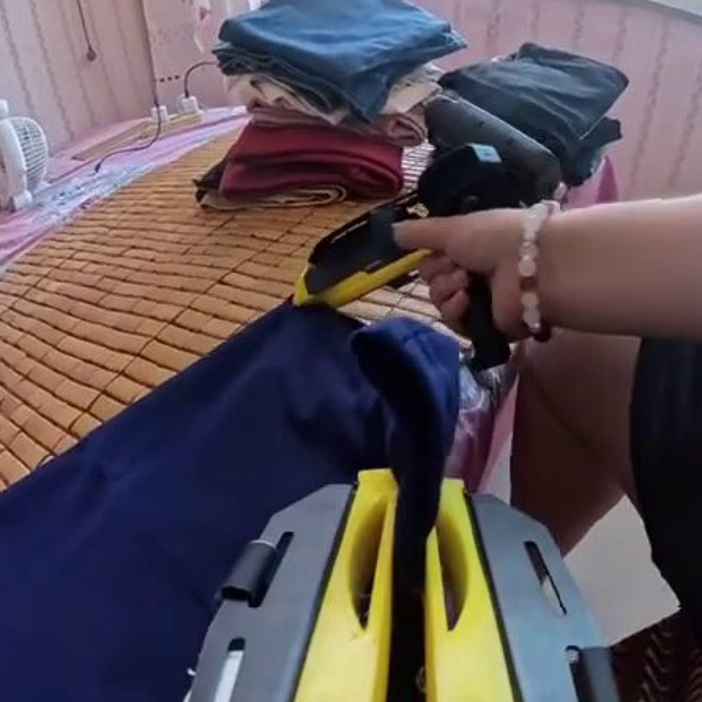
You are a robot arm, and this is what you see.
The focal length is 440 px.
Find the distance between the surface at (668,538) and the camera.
219 mm
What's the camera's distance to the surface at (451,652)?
61 mm
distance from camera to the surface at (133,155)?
1208 mm
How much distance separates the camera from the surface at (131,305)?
537 mm
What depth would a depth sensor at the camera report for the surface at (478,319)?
300 mm
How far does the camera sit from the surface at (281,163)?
650 mm
